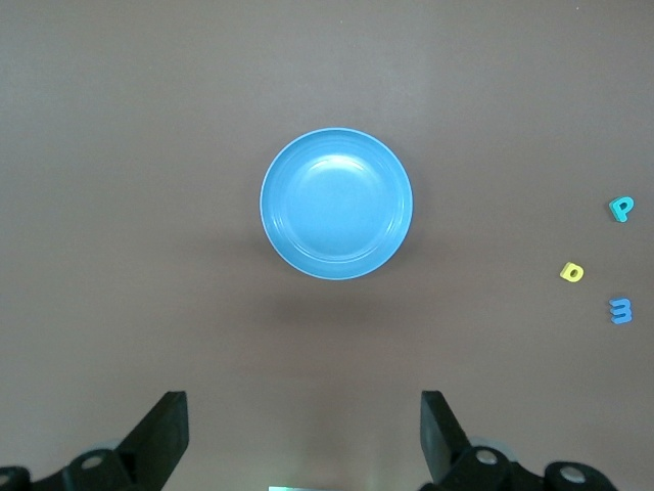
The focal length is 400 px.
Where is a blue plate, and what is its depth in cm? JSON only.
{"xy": [337, 202], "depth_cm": 53.1}
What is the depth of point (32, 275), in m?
0.571
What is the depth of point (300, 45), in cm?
49.0
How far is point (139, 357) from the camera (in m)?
0.598
